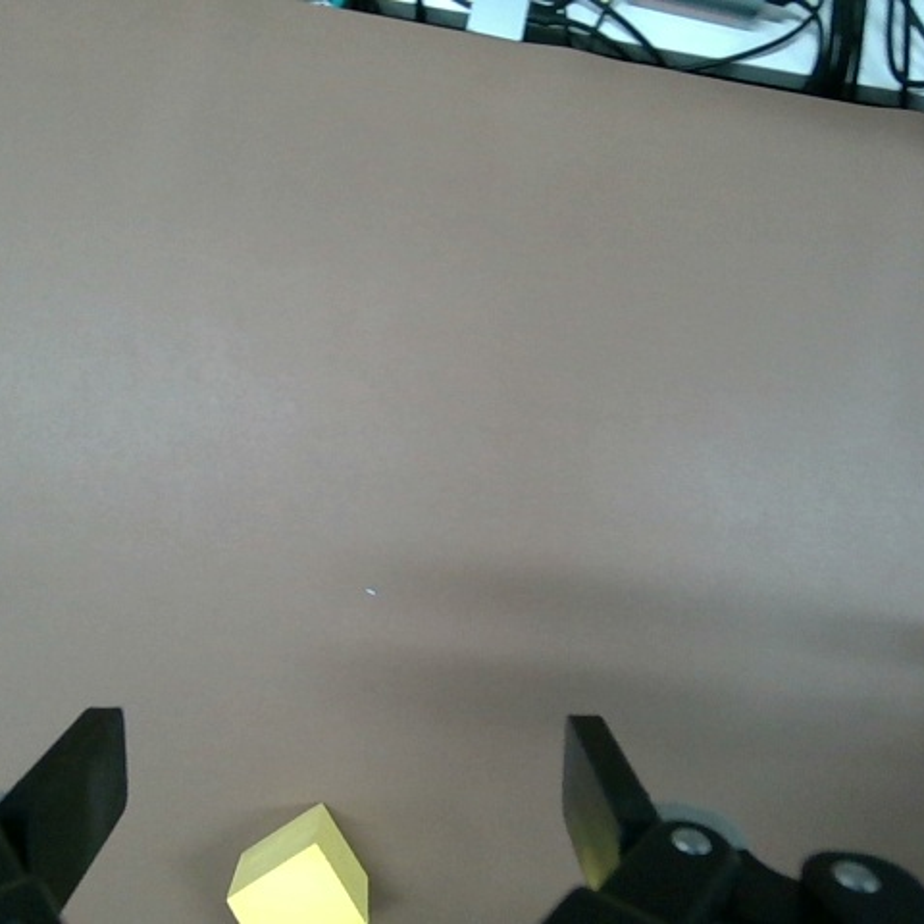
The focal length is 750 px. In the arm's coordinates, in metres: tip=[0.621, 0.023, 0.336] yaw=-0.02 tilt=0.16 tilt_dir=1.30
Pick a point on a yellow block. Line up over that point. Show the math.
Yellow block: at (299, 876)
Going straight down, the gripper lands at: (360, 595)
Error right in the image ≈ -0.038 m
Error up in the image ≈ -0.160 m
Image right, in the arm's axes = (cos(yaw), sin(yaw)) = (cos(-0.02), sin(-0.02)) = (1.000, -0.020)
Image up, in the arm's axes = (-sin(yaw), cos(yaw)) = (0.020, 1.000)
Move = error right · image right + error up · image up = -0.038 · (1.000, -0.020) + (-0.160) · (0.020, 1.000) = (-0.041, -0.159) m
Target = tip + move = (0.621, 0.023) + (-0.041, -0.159) = (0.580, -0.136) m
Length of the move = √((-0.041)² + (-0.159)²) = 0.164 m
Lined up already (within 0.02 m)? 0.164 ≥ 0.02, so no
